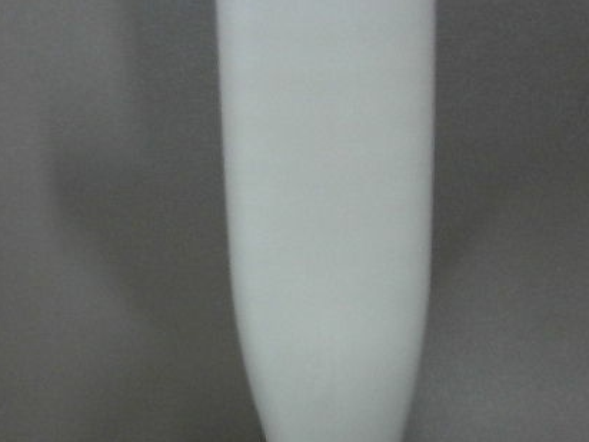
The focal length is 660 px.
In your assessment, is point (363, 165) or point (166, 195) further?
point (166, 195)

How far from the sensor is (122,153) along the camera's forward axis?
0.673 ft

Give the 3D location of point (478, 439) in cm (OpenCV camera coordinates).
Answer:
(6.1, 7.2, 22.2)

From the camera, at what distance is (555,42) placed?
0.20 meters

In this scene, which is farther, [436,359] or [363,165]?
[436,359]

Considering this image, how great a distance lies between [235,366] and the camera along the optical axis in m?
0.22

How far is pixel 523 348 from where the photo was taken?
0.705 ft

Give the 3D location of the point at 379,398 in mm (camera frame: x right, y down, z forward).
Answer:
(15, 32, 120)

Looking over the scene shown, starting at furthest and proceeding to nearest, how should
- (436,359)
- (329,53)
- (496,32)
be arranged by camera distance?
(436,359)
(496,32)
(329,53)

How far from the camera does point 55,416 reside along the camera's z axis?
0.734 ft

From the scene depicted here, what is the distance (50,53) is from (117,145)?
34mm

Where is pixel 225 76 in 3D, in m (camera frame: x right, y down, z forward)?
(-0.012, -0.026, 0.116)

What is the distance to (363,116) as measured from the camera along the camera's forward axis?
11.1cm

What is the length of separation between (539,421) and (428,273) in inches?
4.92

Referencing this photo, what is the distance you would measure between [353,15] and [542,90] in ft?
0.36

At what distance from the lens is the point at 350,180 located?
0.370 ft

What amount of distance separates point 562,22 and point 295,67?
0.12 metres

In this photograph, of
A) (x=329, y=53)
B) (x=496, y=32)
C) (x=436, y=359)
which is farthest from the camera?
(x=436, y=359)

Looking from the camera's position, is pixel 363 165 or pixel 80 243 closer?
pixel 363 165

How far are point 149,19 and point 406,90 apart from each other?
11.2 cm

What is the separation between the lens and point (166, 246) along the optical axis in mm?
211

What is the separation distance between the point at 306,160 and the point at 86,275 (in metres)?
0.13

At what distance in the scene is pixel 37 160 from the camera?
0.677 ft
